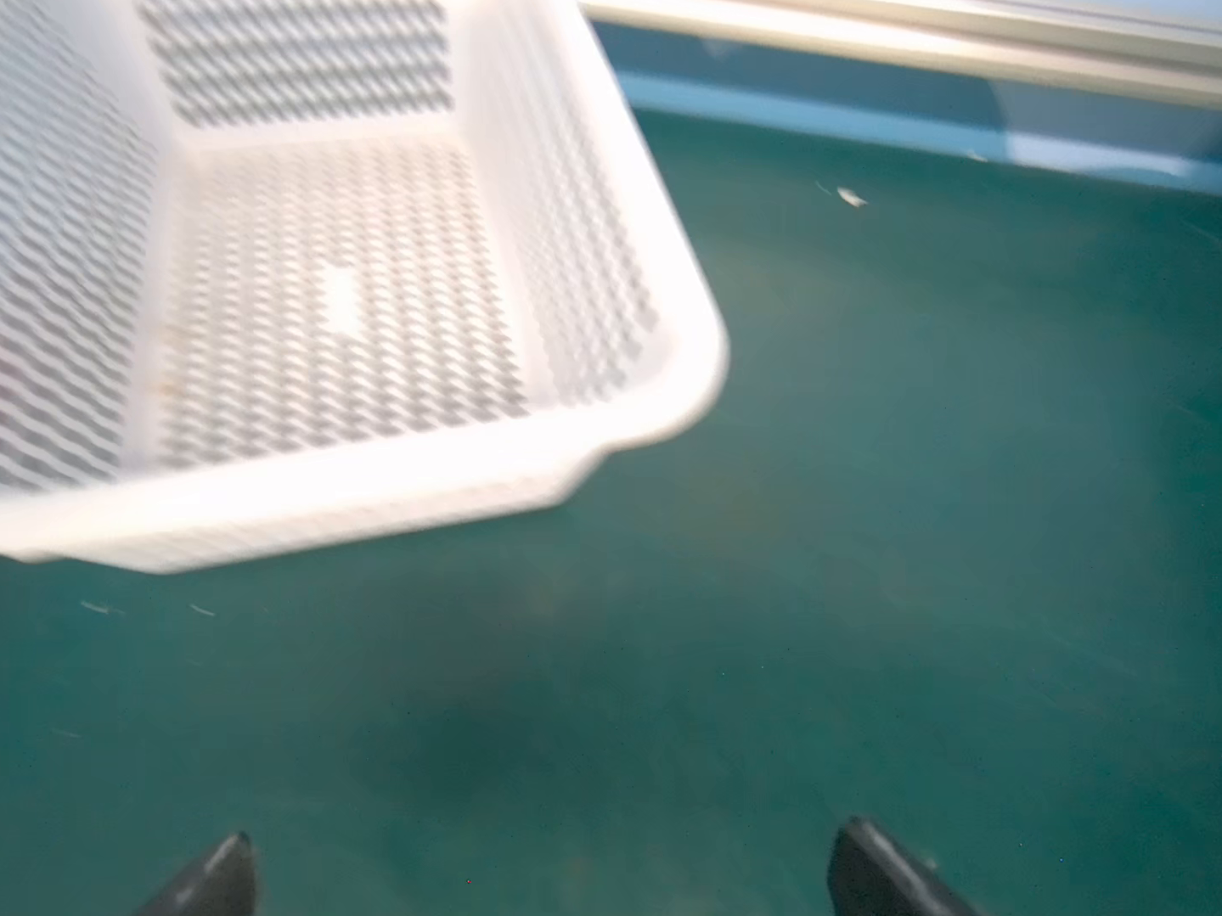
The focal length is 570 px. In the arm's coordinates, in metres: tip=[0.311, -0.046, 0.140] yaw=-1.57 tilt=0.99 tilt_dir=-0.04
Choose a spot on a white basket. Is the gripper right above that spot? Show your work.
White basket: at (267, 507)
Where the gripper would land: (519, 843)
Offset right in the image: about -0.070 m
Offset up in the image: about 0.071 m
Image right, in the arm's axes = (cos(yaw), sin(yaw)) = (cos(-1.57), sin(-1.57)) = (0.001, -1.000)
Image up, in the arm's axes = (-sin(yaw), cos(yaw)) = (1.000, 0.001)
Move = offset right * image right + offset up * image up = -0.070 * (0.001, -1.000) + 0.071 * (1.000, 0.001) = (0.071, 0.070) m
Target = tip + move = (0.311, -0.046) + (0.071, 0.070) = (0.382, 0.024) m
Distance to move = sqrt(0.071^2 + 0.070^2) = 0.100 m
Lined up (within 0.02 m)? 0.100 >= 0.02, so no
